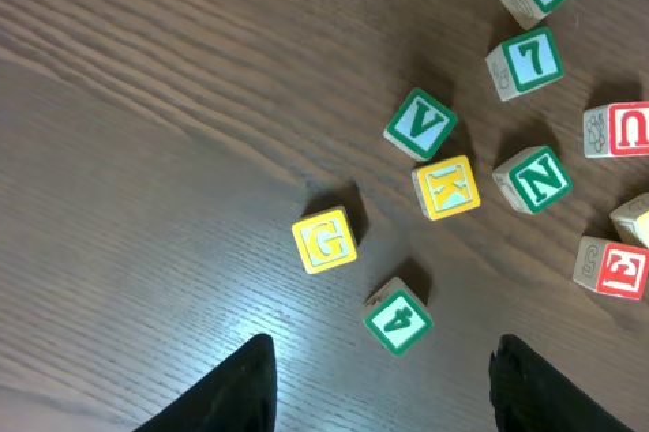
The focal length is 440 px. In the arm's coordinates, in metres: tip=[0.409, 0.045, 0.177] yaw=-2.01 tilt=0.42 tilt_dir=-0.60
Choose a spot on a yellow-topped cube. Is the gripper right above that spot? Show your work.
Yellow-topped cube: pixel (321, 230)
Where the gripper would land: (359, 251)
Error right in the picture ~ -0.021 m
Error up in the picture ~ 0.012 m
Picture right, in the arm's axes = (cos(yaw), sin(yaw)) = (cos(-2.01), sin(-2.01)) = (-0.425, -0.905)
Picture up, in the arm's axes = (-sin(yaw), cos(yaw)) = (0.905, -0.425)
Move = error right * picture right + error up * picture up = -0.021 * (-0.425, -0.905) + 0.012 * (0.905, -0.425) = (0.020, 0.014) m
Target = tip + move = (0.409, 0.045) + (0.020, 0.014) = (0.429, 0.059) m
Distance to move = sqrt(0.020**2 + 0.014**2) = 0.024 m
Lined up (within 0.02 m)? 0.024 >= 0.02, so no
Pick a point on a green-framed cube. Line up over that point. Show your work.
Green-framed cube: pixel (421, 126)
Where the gripper would land: (359, 251)
Error right in the picture ~ 0.034 m
Error up in the picture ~ 0.070 m
Picture right, in the arm's axes = (cos(yaw), sin(yaw)) = (cos(-2.01), sin(-2.01)) = (-0.425, -0.905)
Picture up, in the arm's axes = (-sin(yaw), cos(yaw)) = (0.905, -0.425)
Move = error right * picture right + error up * picture up = 0.034 * (-0.425, -0.905) + 0.070 * (0.905, -0.425) = (0.049, -0.061) m
Target = tip + move = (0.409, 0.045) + (0.049, -0.061) = (0.458, -0.016) m
Distance to move = sqrt(0.049**2 + (-0.061)**2) = 0.078 m
Already lined up (within 0.02 m)? 0.078 >= 0.02, so no
